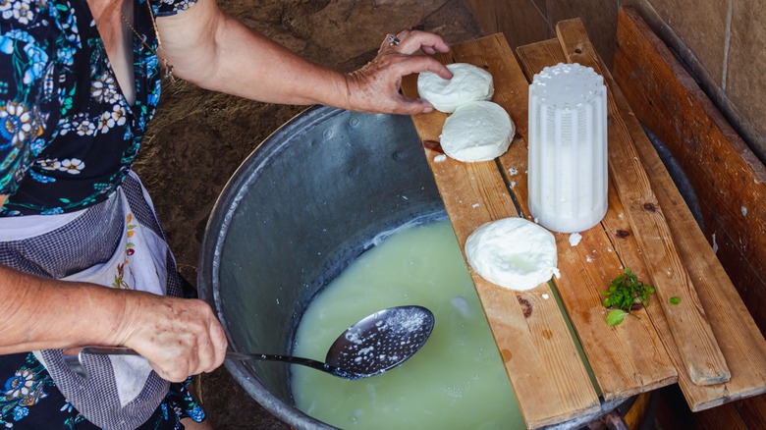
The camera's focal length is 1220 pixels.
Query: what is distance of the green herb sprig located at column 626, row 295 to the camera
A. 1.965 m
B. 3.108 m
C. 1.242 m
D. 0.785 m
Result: C
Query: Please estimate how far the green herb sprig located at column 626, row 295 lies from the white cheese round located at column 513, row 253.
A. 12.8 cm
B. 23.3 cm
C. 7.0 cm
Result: A
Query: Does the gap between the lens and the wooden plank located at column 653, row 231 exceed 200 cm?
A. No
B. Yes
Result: A
